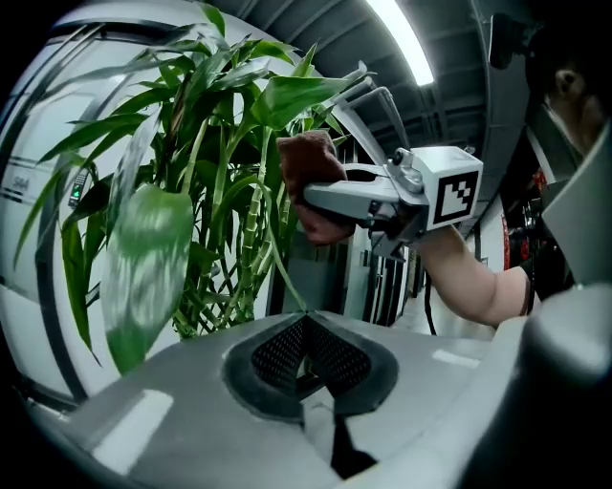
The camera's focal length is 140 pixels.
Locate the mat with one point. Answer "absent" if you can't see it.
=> absent
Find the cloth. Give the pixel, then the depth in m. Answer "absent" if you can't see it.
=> x=312, y=166, 0.14m
